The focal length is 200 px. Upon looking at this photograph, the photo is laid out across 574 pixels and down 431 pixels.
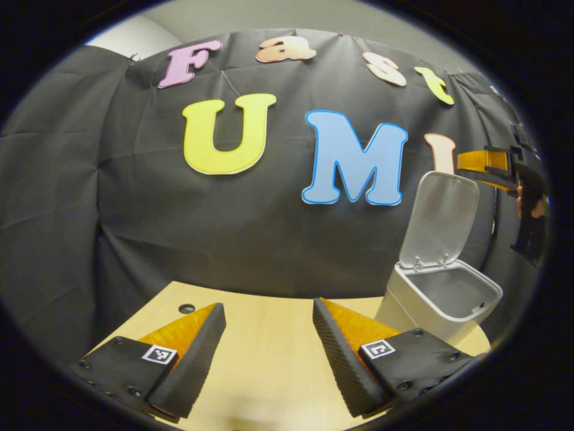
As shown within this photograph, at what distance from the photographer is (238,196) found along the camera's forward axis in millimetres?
582

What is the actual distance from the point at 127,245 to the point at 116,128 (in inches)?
24.68

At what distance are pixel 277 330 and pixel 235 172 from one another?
0.561 m

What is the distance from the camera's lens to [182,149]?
55.7 centimetres

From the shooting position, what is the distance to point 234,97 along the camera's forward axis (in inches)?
21.20

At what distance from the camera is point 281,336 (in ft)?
1.421

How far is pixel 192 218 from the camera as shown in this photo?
59.0 centimetres

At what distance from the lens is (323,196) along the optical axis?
58.0cm

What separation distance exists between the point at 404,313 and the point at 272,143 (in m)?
0.599

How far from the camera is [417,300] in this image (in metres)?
0.216

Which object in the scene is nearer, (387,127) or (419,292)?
(419,292)

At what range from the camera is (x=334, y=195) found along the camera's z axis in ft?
1.904

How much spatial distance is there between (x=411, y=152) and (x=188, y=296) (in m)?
1.008

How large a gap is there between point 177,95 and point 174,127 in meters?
0.182

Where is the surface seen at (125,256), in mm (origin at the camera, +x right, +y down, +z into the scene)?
(-709, 204, 608)

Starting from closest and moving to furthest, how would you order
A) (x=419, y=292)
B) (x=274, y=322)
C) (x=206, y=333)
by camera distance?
(x=206, y=333) < (x=419, y=292) < (x=274, y=322)

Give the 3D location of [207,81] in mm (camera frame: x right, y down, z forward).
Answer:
(-282, -603, 522)

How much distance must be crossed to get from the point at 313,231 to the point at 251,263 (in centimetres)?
23.9

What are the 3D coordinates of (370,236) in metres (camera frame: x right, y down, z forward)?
(0.285, 0.076, 0.604)

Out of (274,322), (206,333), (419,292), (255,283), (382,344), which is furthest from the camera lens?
(255,283)

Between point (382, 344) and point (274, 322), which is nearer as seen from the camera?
point (382, 344)

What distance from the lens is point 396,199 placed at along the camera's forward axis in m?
0.583

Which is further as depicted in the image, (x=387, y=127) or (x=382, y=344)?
(x=387, y=127)
